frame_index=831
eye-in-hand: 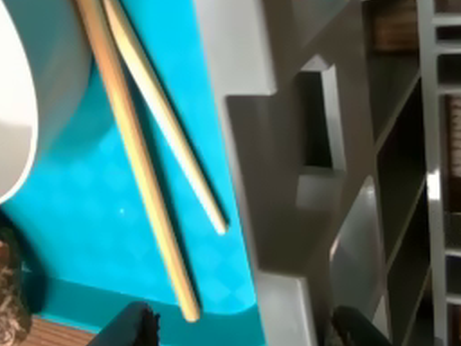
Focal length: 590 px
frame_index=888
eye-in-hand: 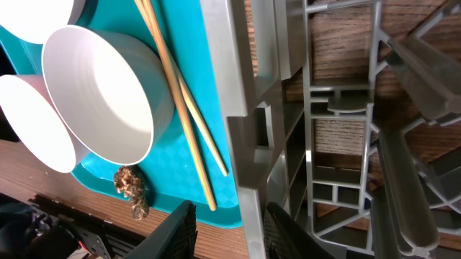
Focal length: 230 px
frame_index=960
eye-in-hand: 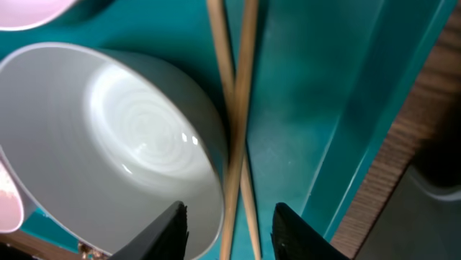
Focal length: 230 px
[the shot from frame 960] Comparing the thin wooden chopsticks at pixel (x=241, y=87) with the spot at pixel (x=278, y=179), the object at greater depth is the spot at pixel (x=278, y=179).
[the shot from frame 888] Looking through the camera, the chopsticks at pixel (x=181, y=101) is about twenty centimetres away.
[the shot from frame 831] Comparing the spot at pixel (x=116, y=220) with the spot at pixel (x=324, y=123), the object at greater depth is the spot at pixel (x=116, y=220).
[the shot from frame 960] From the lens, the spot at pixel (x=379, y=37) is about nine centimetres away.
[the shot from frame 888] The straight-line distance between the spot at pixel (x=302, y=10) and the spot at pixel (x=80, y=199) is forty-eight centimetres.
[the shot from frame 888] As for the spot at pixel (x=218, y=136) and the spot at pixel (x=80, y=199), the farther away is the spot at pixel (x=80, y=199).
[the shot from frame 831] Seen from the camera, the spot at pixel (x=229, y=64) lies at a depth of six centimetres.
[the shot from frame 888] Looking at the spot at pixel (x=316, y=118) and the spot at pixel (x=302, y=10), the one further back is the spot at pixel (x=316, y=118).
